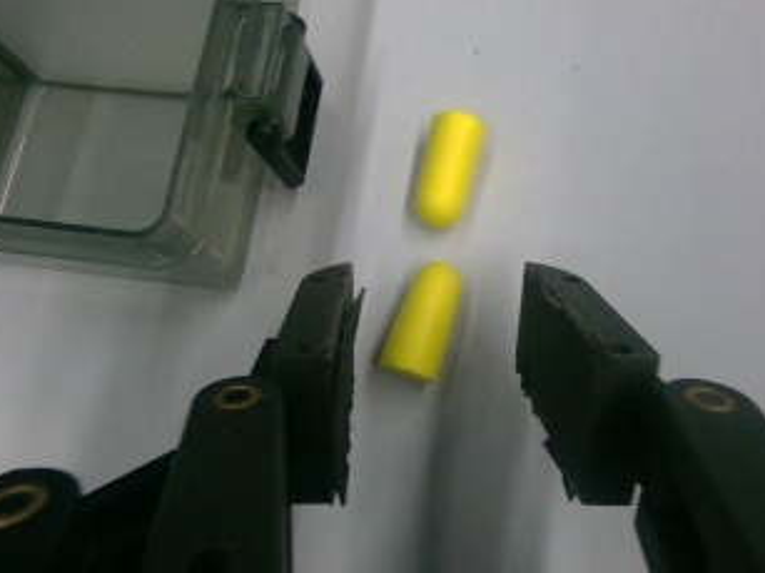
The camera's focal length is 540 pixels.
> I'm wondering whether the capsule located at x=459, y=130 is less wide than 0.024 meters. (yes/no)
yes
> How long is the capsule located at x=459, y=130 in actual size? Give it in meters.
0.027 meters
